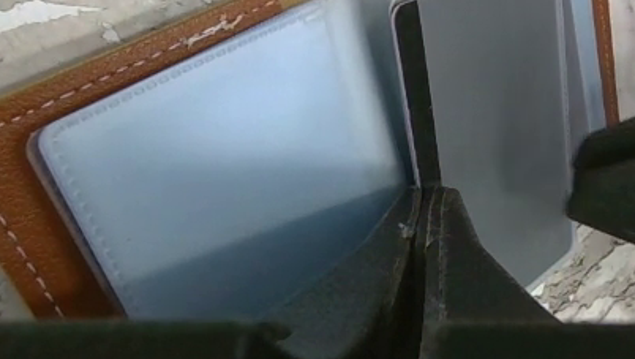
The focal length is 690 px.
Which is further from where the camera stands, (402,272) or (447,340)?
(402,272)

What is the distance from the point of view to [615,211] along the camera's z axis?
14.8cm

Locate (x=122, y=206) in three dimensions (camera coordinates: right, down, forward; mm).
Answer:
(-30, 4, 118)

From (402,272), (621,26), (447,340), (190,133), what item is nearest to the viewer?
(447,340)

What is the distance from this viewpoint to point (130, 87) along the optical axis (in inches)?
4.54

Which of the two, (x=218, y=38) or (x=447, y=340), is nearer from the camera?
(x=447, y=340)

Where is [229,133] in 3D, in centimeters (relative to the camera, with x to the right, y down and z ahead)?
(-1.5, -0.8, 12.6)

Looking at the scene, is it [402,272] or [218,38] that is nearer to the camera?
[402,272]

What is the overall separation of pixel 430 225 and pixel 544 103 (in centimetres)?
7.3

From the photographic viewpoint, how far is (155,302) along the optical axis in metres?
0.125

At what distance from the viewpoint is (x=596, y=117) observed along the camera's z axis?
18.8cm

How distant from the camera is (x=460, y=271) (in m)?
0.094

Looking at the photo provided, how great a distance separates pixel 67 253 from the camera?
0.382 feet

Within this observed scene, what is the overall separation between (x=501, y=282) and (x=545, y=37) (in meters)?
0.098

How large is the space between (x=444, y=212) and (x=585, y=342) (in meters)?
0.090

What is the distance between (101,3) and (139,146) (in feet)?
0.078

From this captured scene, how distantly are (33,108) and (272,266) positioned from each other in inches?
1.98

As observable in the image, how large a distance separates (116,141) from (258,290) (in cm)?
4.0

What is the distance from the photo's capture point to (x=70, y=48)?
0.116 metres

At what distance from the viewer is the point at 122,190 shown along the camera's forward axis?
0.386 feet

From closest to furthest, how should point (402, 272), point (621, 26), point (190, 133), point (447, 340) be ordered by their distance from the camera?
point (447, 340), point (402, 272), point (190, 133), point (621, 26)

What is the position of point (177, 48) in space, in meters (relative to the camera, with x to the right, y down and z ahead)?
(-0.023, -0.022, 0.122)

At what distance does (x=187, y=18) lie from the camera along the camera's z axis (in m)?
0.124
